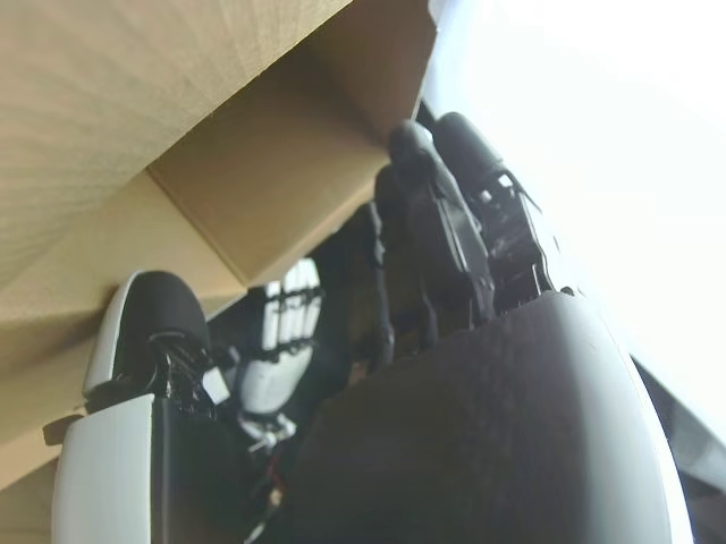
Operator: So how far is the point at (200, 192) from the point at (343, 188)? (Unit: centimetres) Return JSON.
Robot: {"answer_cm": 9.1}
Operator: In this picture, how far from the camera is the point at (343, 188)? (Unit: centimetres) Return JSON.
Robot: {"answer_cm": 25.4}
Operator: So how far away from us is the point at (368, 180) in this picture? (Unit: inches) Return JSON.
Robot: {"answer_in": 10.1}
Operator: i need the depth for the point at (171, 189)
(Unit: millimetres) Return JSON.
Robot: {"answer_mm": 236}
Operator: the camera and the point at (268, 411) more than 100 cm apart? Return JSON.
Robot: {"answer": false}
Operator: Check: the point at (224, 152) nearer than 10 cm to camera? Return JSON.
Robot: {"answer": false}
